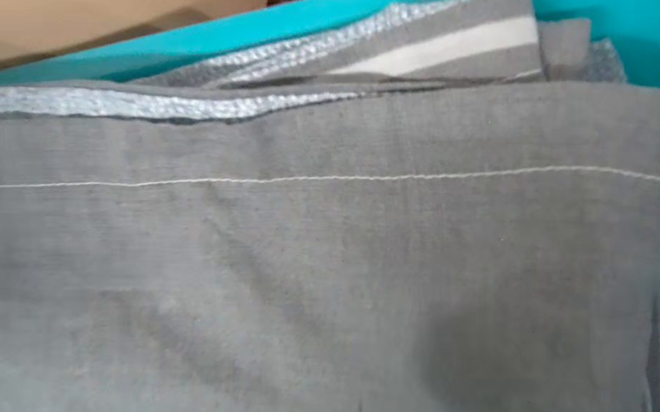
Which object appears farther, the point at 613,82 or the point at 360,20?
the point at 360,20

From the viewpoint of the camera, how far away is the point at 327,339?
0.14 meters

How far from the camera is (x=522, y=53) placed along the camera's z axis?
12.4 centimetres

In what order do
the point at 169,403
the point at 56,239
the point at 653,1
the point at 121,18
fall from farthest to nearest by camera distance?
the point at 121,18 > the point at 56,239 > the point at 169,403 > the point at 653,1

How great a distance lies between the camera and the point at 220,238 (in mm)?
150

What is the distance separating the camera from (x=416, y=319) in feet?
0.42

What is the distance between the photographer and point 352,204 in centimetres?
13.9

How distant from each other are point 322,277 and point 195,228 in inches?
1.72

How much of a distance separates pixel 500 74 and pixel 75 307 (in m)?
0.14

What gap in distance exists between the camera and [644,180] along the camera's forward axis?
0.11 meters

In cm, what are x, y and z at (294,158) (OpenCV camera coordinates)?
(-1.0, -1.4, 14.5)

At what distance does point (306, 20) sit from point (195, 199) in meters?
0.07

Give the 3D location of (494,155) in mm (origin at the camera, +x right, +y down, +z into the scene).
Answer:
(44, -13, 124)

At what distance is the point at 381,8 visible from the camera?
0.481 feet

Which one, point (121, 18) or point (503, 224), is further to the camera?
point (121, 18)

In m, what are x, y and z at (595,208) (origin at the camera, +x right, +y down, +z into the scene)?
(0.066, 0.001, 0.113)

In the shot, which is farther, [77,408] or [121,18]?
[121,18]

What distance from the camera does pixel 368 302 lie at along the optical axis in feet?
0.44

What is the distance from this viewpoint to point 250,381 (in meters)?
0.14

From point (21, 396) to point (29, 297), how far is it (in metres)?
0.03

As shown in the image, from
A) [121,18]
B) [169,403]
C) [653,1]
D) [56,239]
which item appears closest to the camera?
[653,1]

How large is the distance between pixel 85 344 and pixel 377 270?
90 mm

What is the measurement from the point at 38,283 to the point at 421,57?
13.8cm
